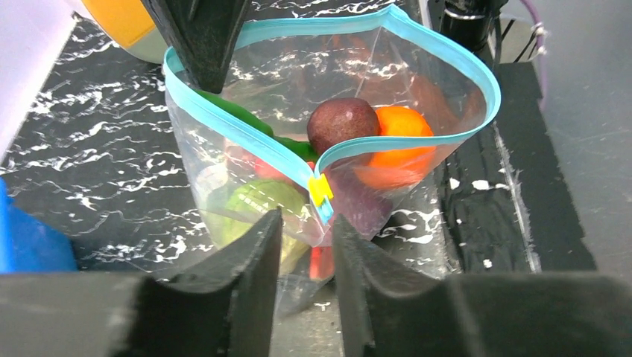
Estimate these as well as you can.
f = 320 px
Input: The blue bin near (36, 249): how far in front of the fingers, along the direction the hand points?
Output: 8.6 cm
Input: How much do the fingers need to go left or right to get in line with the blue bin near (36, 249)?
Output: 30.4 cm to the left
